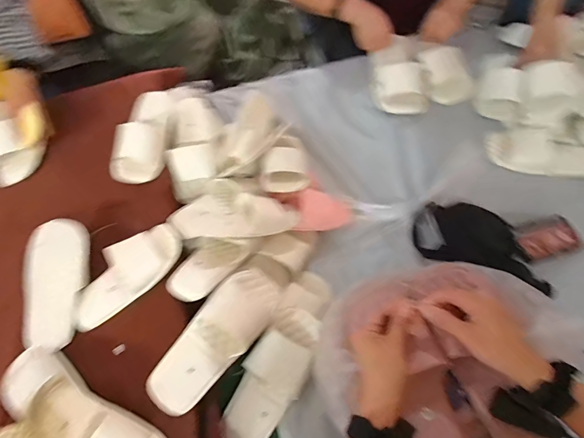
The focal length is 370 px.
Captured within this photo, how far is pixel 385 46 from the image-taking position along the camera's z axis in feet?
3.36

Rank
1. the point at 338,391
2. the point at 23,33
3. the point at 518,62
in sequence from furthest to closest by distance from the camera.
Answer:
the point at 518,62, the point at 23,33, the point at 338,391

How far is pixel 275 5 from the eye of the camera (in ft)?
6.29

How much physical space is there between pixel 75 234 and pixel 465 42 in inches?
46.37

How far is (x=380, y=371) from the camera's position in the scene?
41.5 centimetres

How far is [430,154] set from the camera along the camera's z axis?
95.3cm

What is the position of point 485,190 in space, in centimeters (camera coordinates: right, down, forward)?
(46.3, -6.7, 90.8)

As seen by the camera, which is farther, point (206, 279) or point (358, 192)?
point (358, 192)

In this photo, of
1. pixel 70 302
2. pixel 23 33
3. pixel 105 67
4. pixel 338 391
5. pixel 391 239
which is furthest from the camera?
pixel 105 67

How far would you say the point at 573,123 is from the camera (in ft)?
2.89

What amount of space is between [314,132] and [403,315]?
604mm

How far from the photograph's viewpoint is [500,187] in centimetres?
89.5

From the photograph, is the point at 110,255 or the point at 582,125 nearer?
the point at 110,255

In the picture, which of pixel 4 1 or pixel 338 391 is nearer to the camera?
pixel 338 391

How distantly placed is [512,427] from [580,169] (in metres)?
0.67

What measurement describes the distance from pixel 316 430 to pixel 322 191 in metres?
0.47

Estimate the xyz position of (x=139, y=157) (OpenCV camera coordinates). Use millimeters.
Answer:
(-334, -134, 792)

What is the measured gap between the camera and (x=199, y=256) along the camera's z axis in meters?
0.70

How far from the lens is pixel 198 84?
105.2 centimetres

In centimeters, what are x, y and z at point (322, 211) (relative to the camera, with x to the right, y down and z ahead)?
(6.3, -1.4, 79.7)

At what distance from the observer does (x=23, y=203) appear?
873 mm

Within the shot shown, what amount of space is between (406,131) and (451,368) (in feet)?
2.12

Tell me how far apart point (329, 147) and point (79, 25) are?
1.06 meters
